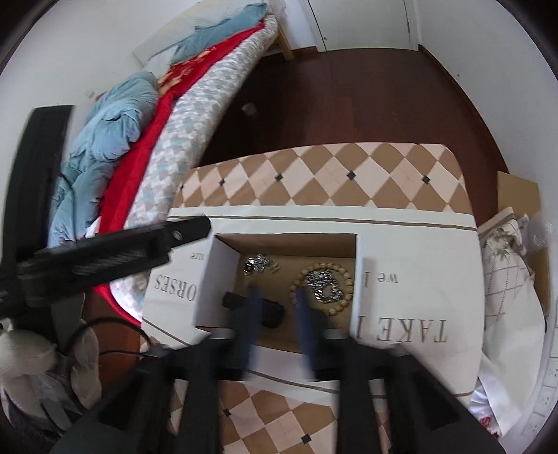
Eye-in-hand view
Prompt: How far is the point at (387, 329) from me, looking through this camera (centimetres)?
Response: 21.6 cm.

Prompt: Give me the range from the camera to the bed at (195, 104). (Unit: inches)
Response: Close to 24.0 in.

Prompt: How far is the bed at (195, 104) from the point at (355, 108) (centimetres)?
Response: Estimated: 83.3 cm.

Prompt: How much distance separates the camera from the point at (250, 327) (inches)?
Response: The point at (250, 327) sits about 3.3 in away.

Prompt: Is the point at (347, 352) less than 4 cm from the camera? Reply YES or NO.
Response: NO.

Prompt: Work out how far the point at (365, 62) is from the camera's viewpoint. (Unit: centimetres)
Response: The depth is 112.7 cm.

